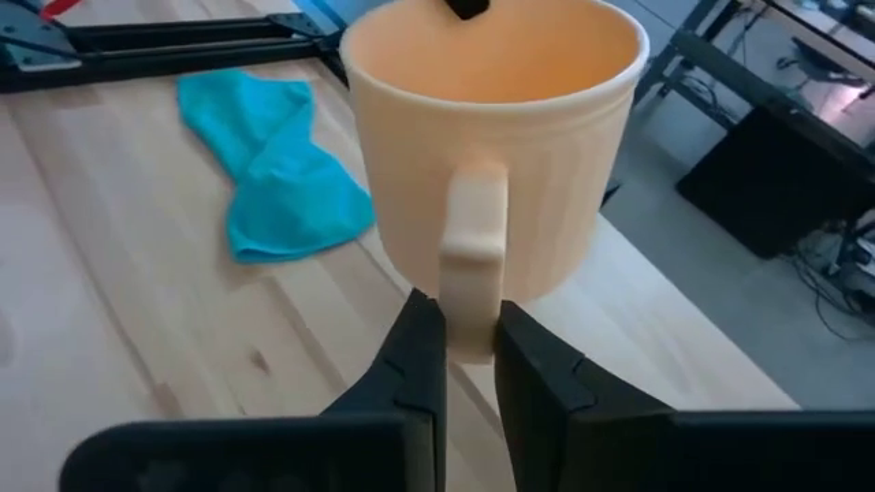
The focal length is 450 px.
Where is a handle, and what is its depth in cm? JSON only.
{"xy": [475, 231], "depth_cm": 9.1}
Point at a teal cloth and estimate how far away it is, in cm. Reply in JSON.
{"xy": [298, 211], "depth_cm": 42.5}
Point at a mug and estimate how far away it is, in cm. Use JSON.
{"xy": [494, 93], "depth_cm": 17.1}
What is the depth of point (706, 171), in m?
2.32
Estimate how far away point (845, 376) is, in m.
1.91
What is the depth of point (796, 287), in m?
2.22
